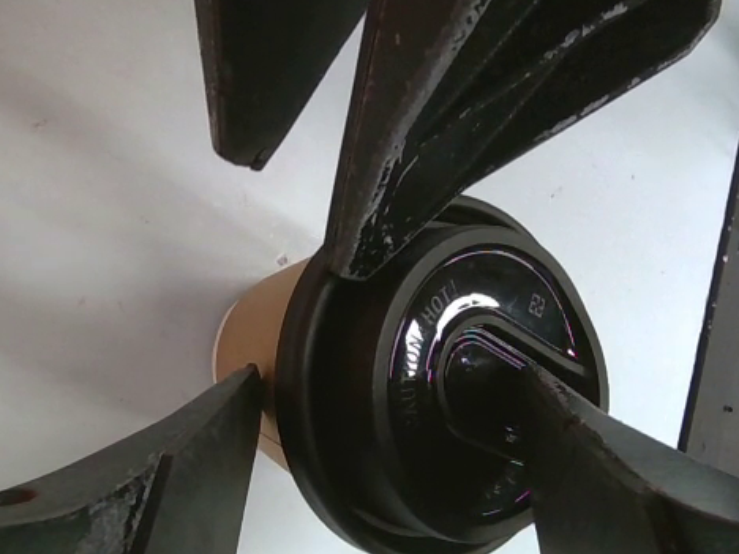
1. What distance is pixel <547, 437> from the camera at? Report lengths in centimetres. Use a full sentence.
Pixel <547, 437> is at a depth of 12.0cm.
2. What depth would a depth sensor at the camera report for pixel <373, 127>? Report lengths in centimetres. Use a full sentence.
Pixel <373, 127> has a depth from the camera of 9.6cm.
3. what depth is pixel <174, 288> at
Report lengths in centimetres. Use a full sentence.
The distance from the camera to pixel <174, 288> comes out to 20.7cm.
4. How far away does pixel <616, 373> sit from the point where this was shot? Report lengths in centimetres. Use a full sentence.
Along the camera's viewing axis, pixel <616, 373> is 31.2cm out.
5. How do pixel <0, 26> and pixel <457, 231> compare, which is closer to the camera? Use a full sentence.
Between pixel <457, 231> and pixel <0, 26>, the nearer to the camera turns out to be pixel <457, 231>.
6. Depth estimate for pixel <250, 321>, please. Report lengths in centimetres. Use a full sentence.
From the lens, pixel <250, 321> is about 18.6cm away.
7. What is the direct line distance between pixel <0, 26> and pixel <457, 231>? Report lengths in centimetres. Tell me briefly.
Straight-line distance, pixel <0, 26> to pixel <457, 231>: 15.5cm.
8. how far is it pixel <547, 437> to pixel <373, 127>
Report lengths in centimetres. Use a full sentence.
A straight line from pixel <547, 437> to pixel <373, 127> would be 7.0cm long.
